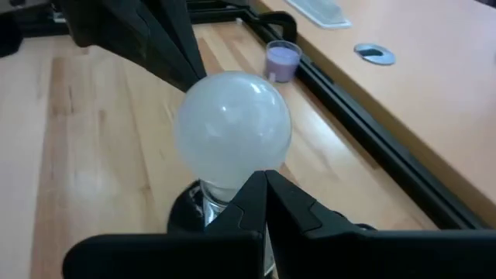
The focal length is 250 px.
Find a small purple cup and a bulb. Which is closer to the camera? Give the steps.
Small purple cup: pixel (283, 57), depth ≈ 36.2 cm
Bulb: pixel (232, 132), depth ≈ 11.3 cm
Comparison: 11.3 < 36.2
Answer: bulb
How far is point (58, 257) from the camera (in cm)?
19.0
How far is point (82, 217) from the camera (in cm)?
21.2
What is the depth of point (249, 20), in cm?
50.0
